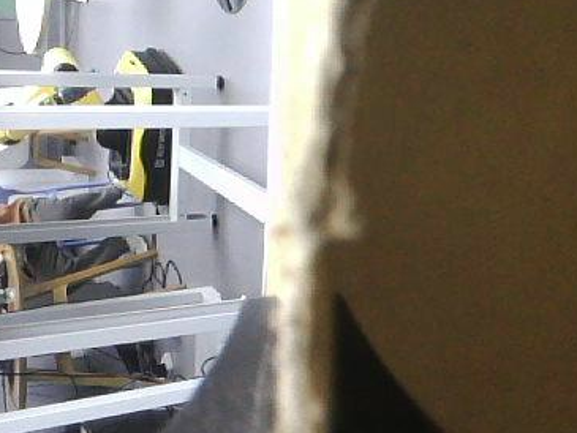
Q1. From where this photo was taken, how far away is the surface at (204, 425)?
A1. 8 cm

Q2. Depth reading at the surface at (8, 120)?
A2. 206 cm

Q3. In this picture, how far from the camera is the surface at (79, 334)?
A3. 242 cm

Q4. If you measured straight from the surface at (79, 334) to the surface at (114, 266) with a ruler, what would you get?
A4. 175 cm

Q5. please estimate depth for the surface at (120, 402)
A5. 250 cm

